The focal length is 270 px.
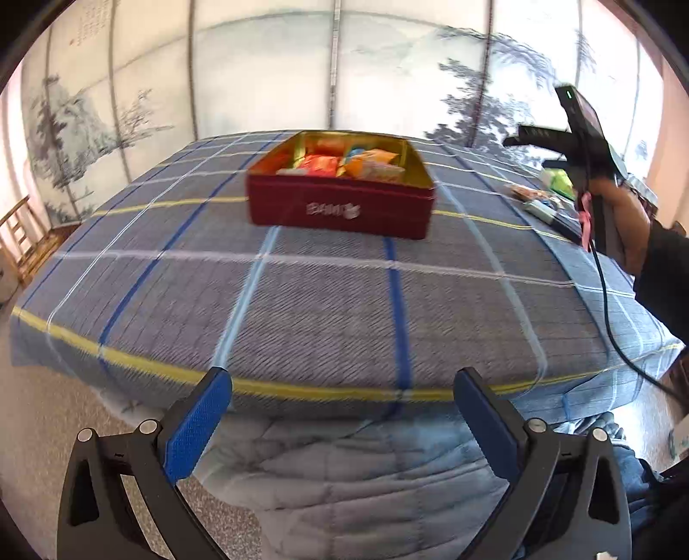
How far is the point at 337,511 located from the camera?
0.13 m

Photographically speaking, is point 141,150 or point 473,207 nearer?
point 473,207

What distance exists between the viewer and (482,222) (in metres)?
0.28

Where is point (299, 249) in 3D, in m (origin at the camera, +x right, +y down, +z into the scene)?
(-0.036, -0.036, 0.217)

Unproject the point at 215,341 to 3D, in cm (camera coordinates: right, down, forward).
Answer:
(-7.7, 3.0, 14.6)

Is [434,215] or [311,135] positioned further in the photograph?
[311,135]

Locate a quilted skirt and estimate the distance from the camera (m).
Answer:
[344,473], 0.153 m

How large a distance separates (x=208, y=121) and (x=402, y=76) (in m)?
0.68

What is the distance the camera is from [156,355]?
0.439 feet

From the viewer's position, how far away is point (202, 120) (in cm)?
70.6

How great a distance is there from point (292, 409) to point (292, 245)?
13.3 cm

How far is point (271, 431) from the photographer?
0.586ft

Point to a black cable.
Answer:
(608, 325)

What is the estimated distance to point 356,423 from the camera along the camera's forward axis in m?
0.17

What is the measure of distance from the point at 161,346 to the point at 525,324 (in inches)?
10.22

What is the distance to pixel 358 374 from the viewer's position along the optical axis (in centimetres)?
13.9

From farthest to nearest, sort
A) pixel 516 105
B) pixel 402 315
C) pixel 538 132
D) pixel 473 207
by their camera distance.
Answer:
pixel 516 105 → pixel 473 207 → pixel 538 132 → pixel 402 315

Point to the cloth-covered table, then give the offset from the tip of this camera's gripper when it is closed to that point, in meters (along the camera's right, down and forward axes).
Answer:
(301, 302), offset (-0.027, -0.028, 0.044)

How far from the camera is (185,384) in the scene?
13.3 cm

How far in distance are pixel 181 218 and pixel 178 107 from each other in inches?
33.15
